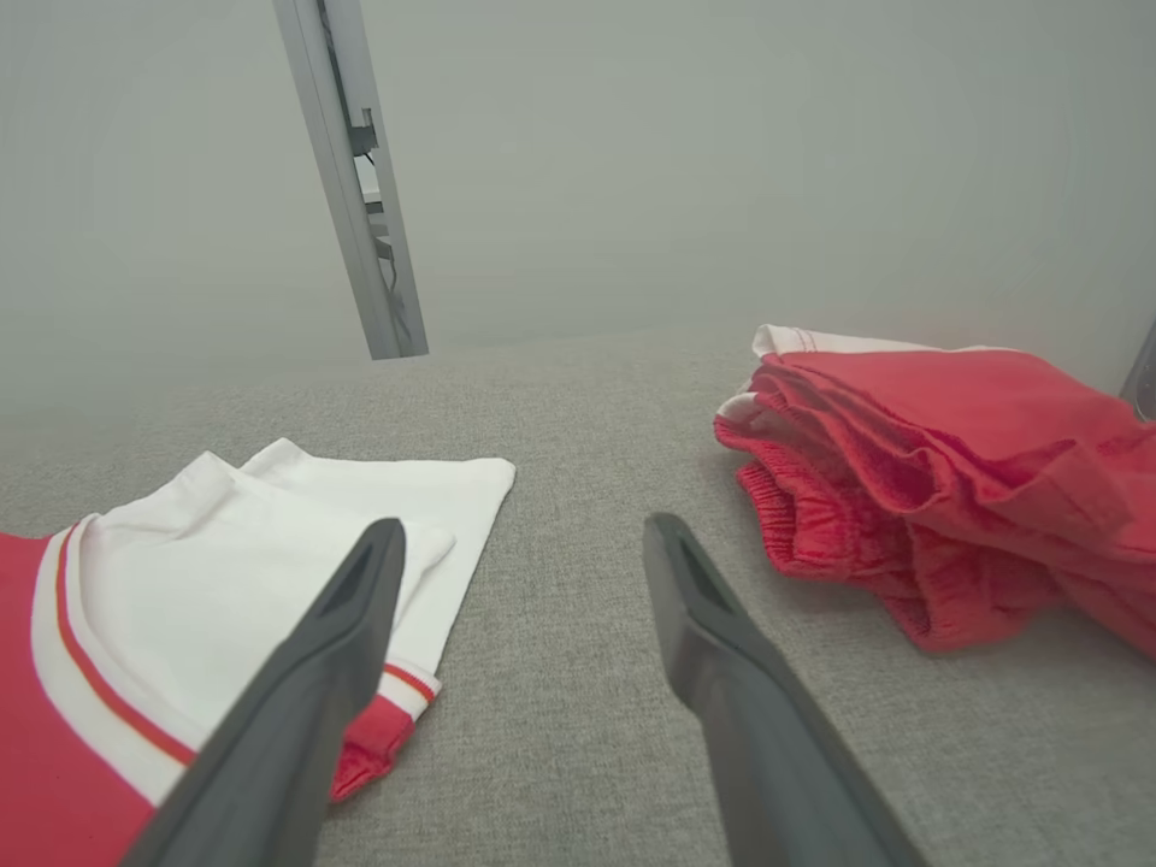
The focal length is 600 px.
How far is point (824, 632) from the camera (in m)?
0.18
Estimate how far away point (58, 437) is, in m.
0.35
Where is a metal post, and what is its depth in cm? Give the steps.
Location: (347, 180)
Opposite edges: (323, 183), (391, 168)
Size in the image = sqrt((391 - 323)^2 + (183 - 168)^2) = 70 px
Physical size ≈ 7.0 cm
Distance from the camera = focal length * physical size / size in the image = 600 * 7.0 / 70 = 60.0 cm
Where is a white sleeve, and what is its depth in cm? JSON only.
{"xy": [288, 554], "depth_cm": 21.9}
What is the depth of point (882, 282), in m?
0.67
